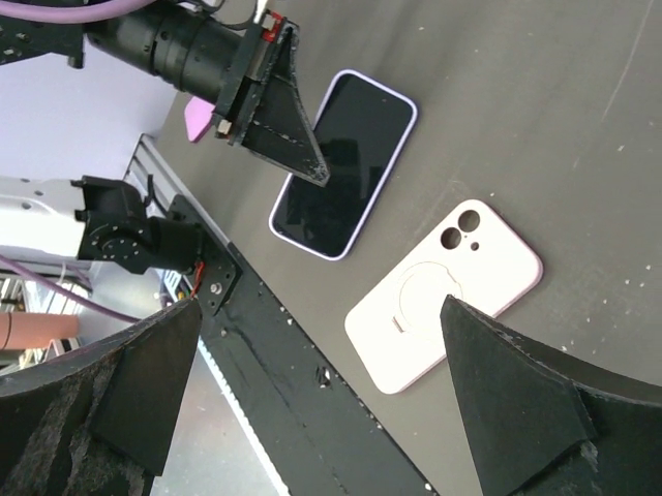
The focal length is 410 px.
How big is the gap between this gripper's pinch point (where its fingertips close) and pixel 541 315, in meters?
0.174

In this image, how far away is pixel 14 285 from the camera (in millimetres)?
1123

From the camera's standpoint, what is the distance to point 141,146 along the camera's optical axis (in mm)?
705

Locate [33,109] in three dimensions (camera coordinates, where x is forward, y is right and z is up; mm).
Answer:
(598, -444, 213)

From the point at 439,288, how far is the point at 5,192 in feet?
1.249

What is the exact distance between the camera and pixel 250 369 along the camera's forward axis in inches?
16.52

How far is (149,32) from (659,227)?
1.133 ft

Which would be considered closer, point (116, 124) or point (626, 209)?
point (626, 209)

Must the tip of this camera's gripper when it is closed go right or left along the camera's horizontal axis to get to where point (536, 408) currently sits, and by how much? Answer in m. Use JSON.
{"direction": "right", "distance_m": 0.046}

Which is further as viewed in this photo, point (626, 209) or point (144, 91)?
point (144, 91)

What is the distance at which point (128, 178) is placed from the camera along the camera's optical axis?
71.4cm

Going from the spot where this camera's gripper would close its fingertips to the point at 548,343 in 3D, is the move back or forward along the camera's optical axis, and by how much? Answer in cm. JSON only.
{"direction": "forward", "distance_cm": 10.0}

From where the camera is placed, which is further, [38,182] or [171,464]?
[171,464]

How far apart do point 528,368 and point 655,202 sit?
20.5cm

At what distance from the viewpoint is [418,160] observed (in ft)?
1.086

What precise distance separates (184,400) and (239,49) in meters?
0.402

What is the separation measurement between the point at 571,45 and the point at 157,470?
1.072ft

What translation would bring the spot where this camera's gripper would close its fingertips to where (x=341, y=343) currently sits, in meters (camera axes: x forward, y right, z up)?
(0.205, 0.013, -0.060)

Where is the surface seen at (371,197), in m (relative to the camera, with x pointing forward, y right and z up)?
(0.351, 0.035, 0.046)

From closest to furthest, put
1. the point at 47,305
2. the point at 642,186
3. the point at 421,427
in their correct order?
1. the point at 642,186
2. the point at 421,427
3. the point at 47,305

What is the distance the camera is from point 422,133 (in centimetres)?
33.2

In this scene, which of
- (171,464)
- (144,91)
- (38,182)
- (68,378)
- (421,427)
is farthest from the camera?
(144,91)

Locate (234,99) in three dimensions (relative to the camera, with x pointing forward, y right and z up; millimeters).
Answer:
(293, -70, 110)

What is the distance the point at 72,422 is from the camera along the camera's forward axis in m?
0.076

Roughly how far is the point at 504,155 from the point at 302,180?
0.164 meters

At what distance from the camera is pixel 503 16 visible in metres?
0.302

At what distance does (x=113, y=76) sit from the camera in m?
0.630
